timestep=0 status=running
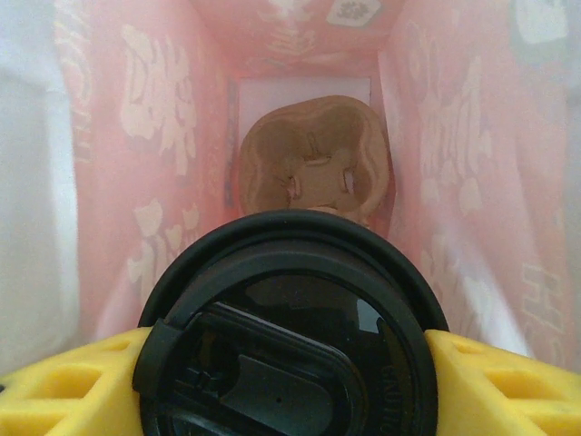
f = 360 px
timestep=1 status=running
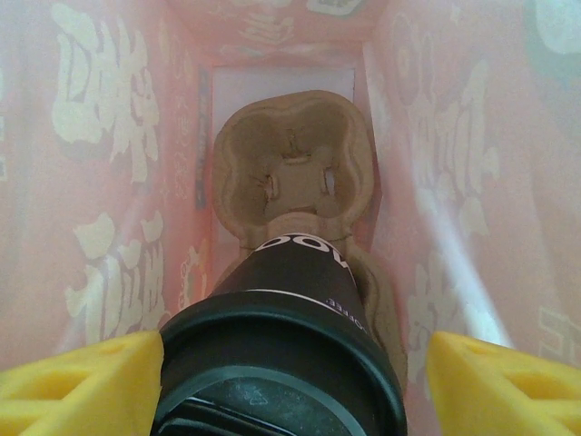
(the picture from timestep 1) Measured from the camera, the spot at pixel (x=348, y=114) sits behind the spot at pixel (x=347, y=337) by 13.3 centimeters.
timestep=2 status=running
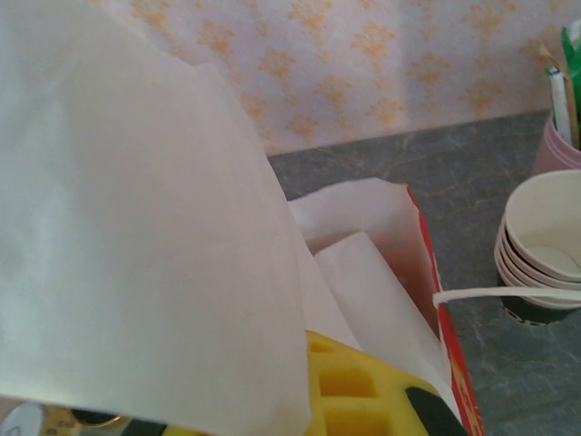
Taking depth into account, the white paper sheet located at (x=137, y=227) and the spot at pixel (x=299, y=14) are 48.8 centimeters apart.
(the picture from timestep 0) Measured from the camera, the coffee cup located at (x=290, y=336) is 7.8 centimeters away.
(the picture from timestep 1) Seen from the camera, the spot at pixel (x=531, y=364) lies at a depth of 7.2 centimeters.
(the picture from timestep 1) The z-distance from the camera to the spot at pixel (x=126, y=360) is 7.4 centimeters.
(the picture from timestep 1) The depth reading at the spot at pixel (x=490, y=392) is 6.4 centimeters.
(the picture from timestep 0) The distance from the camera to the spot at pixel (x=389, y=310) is 7.8 centimeters.
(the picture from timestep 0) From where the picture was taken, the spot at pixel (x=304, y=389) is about 7.8 centimeters away.
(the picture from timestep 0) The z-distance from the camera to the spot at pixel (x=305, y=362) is 7.8 centimeters.
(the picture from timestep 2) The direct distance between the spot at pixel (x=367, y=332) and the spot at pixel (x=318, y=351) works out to 13.6 centimeters.
